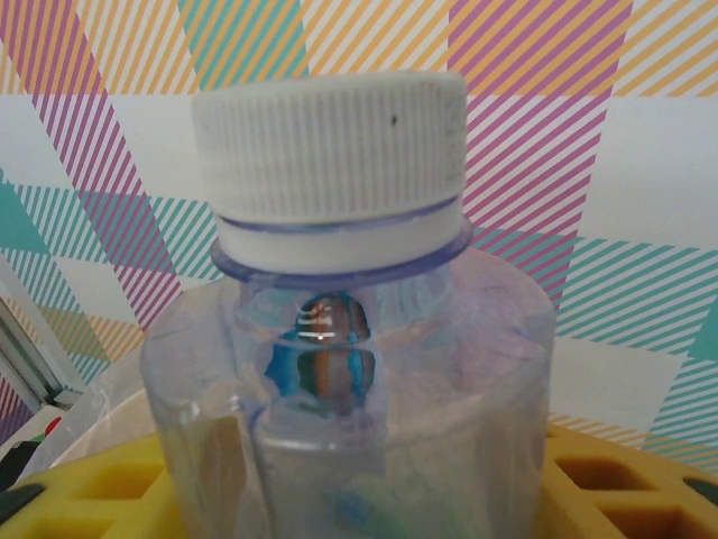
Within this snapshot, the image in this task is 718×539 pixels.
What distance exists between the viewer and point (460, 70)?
0.253 m

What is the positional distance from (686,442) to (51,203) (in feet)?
2.020

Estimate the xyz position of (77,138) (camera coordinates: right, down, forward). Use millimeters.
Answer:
(-240, -115, 380)

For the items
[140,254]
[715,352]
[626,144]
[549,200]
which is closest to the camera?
[626,144]

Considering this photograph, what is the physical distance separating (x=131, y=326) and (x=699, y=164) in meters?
0.551

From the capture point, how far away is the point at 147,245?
0.430m

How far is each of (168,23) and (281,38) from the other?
8.3cm

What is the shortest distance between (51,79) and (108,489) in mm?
398

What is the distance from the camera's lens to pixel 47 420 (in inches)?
24.67

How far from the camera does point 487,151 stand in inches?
10.72

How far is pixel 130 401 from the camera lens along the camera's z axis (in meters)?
0.253

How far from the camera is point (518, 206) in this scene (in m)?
0.286

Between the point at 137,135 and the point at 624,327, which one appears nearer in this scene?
the point at 624,327

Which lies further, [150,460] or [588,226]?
[588,226]

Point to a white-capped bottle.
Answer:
(337,337)

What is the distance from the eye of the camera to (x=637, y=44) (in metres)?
0.219

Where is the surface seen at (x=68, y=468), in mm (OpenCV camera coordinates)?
(-44, 31, 68)

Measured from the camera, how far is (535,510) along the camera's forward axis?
63mm
